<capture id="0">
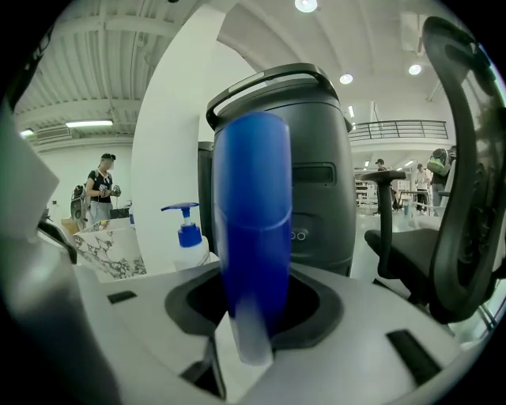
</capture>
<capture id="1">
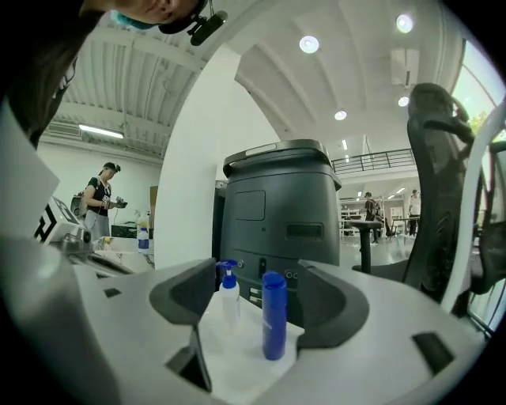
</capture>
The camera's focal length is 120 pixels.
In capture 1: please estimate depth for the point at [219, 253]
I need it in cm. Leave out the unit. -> 60.0
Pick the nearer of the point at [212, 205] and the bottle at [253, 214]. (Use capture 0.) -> bottle at [253, 214]
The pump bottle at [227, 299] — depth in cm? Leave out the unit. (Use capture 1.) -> 19.6
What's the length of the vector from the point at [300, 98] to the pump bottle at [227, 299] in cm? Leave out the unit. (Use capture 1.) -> 577.9
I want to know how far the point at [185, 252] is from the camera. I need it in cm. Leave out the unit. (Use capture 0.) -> 12.5
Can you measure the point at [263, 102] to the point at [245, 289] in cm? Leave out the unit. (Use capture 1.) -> 574.4
